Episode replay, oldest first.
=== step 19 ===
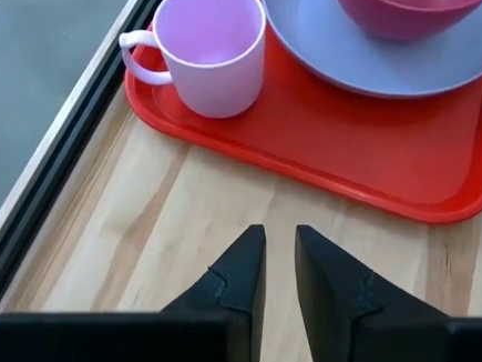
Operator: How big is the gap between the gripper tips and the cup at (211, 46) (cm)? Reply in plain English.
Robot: The cup at (211, 46) is located 26.5 cm from the end effector's fingertips.
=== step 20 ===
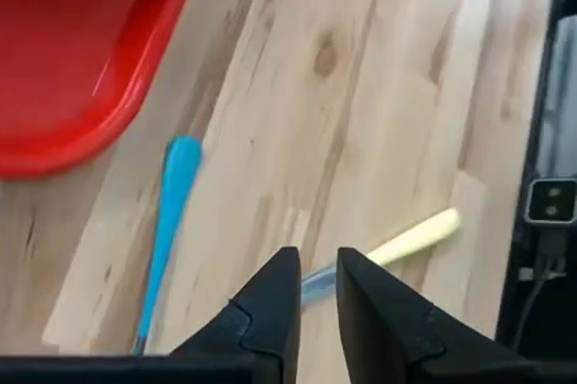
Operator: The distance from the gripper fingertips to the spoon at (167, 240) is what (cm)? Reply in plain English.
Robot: The spoon at (167, 240) is located 15.8 cm from the end effector's fingertips.
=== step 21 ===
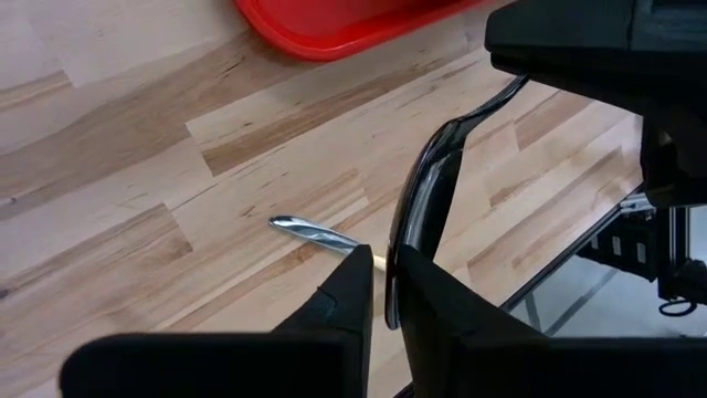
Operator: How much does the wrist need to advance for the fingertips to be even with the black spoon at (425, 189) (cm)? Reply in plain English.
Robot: The gripper's remaining advance to be level with the black spoon at (425, 189) is 1.2 cm.
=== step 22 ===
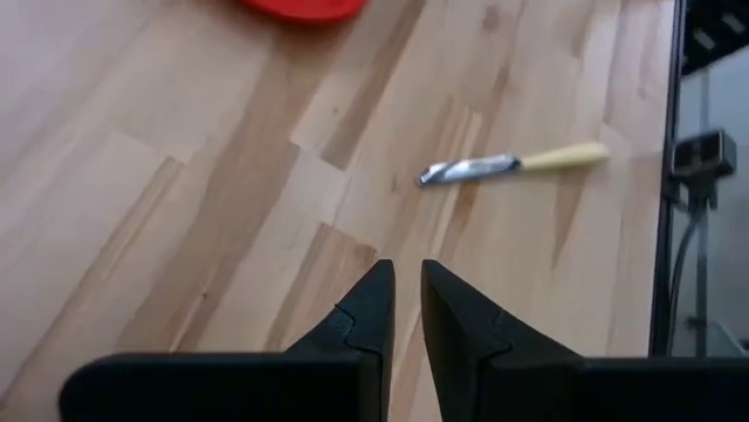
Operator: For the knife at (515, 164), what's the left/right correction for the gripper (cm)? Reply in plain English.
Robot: The left/right displacement of the knife at (515, 164) relative to the tool tip is 10.8 cm to the right.
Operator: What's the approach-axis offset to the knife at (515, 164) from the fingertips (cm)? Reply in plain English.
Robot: The approach-axis offset between the TCP and the knife at (515, 164) is 22.4 cm.
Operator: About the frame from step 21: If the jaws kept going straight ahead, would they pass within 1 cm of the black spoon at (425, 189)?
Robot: no
